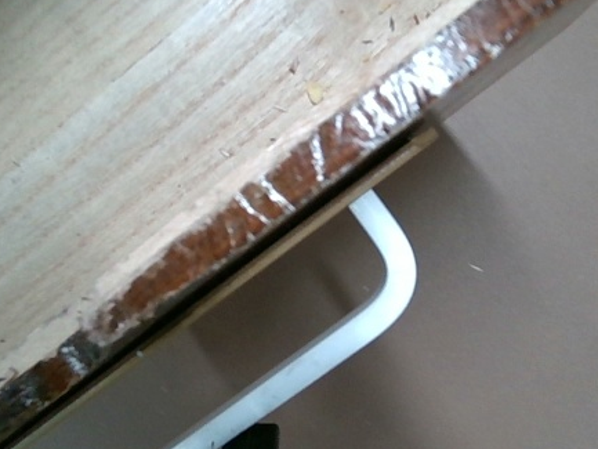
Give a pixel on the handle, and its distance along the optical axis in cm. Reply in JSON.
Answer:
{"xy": [370, 310], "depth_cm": 14.1}

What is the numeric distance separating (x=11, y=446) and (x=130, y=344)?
4.3 centimetres

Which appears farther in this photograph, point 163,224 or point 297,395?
point 297,395

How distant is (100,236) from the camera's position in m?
0.197

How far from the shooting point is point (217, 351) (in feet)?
0.935

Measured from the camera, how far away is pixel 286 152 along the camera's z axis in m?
0.097

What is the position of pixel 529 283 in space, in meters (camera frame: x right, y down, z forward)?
(0.114, 0.030, 0.267)

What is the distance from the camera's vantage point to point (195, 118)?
0.637 feet

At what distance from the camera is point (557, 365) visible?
0.263m

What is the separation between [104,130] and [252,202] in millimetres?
122

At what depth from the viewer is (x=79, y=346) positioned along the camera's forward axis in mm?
102

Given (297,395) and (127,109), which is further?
(297,395)

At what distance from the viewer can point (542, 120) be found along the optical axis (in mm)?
270

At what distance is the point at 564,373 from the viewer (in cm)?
26.3

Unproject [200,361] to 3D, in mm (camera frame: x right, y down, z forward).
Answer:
(-53, 74, 286)

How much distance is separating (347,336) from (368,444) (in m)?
0.160

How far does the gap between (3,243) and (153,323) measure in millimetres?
127
